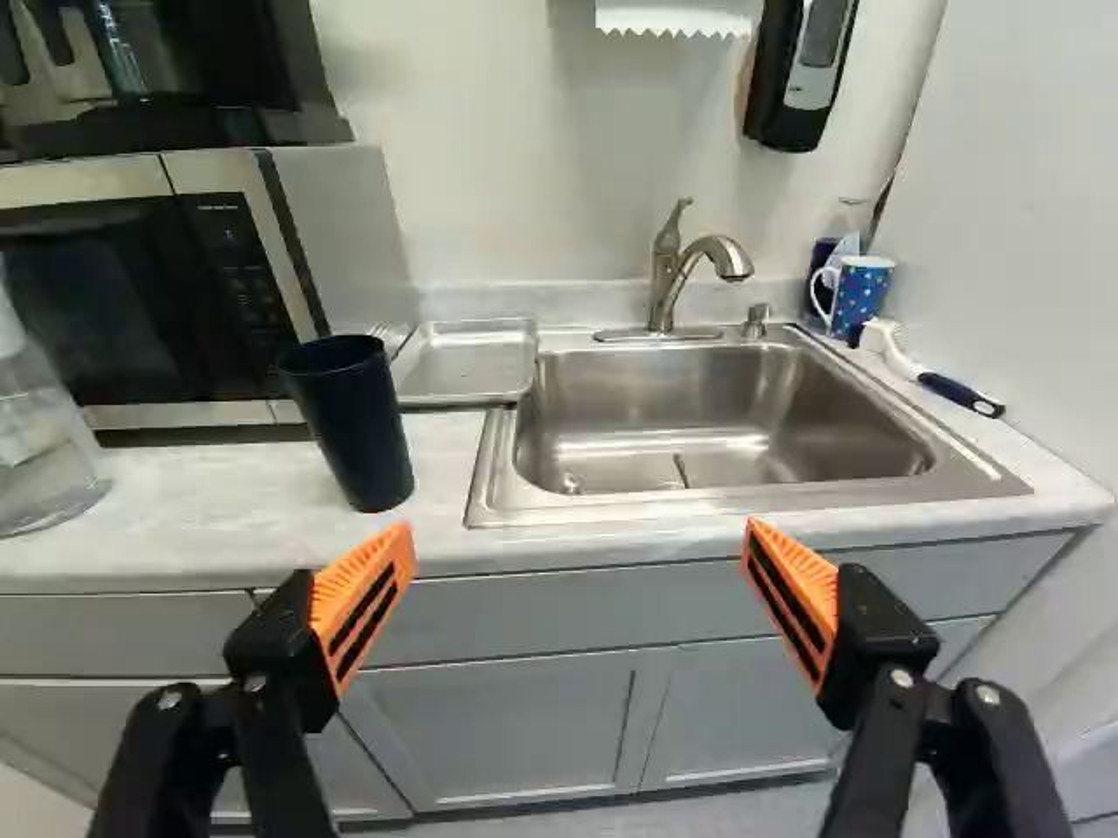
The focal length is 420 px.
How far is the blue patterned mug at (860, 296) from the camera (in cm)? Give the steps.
Actual span ≈ 11.3 cm
Endpoints: (842, 264), (872, 317)
Span in pixels = √((872 - 842)² + (317 - 264)²) = 61 px
Depth = focal length · actual span / span in pixels = 420 · 11.3 / 61 = 77.8 cm
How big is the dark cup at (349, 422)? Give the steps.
Actual span ≈ 17.8 cm
Endpoints: (325, 339), (376, 510)
Span in pixels = √((376 - 325)² + (510 - 339)²) = 178 px
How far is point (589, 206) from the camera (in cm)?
79.7
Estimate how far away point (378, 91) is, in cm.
67.1
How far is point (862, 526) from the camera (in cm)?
42.7
